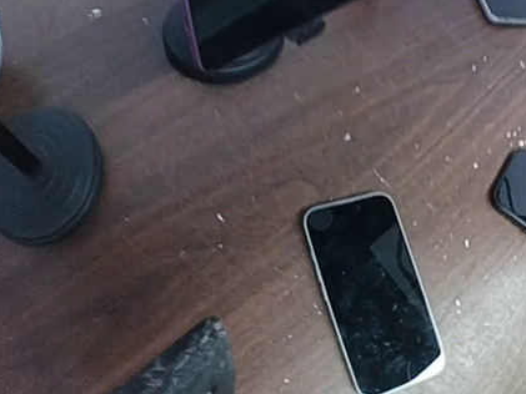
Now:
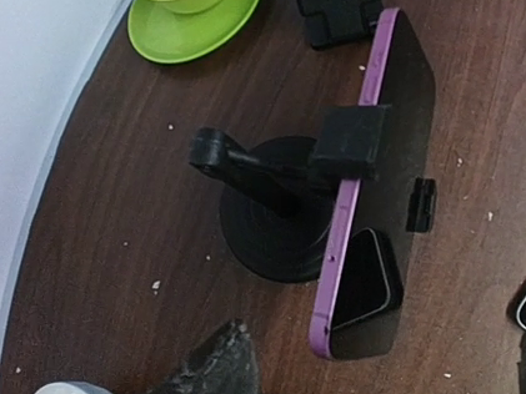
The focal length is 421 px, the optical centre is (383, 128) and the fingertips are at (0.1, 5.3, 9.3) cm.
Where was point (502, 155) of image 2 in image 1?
[390, 110]
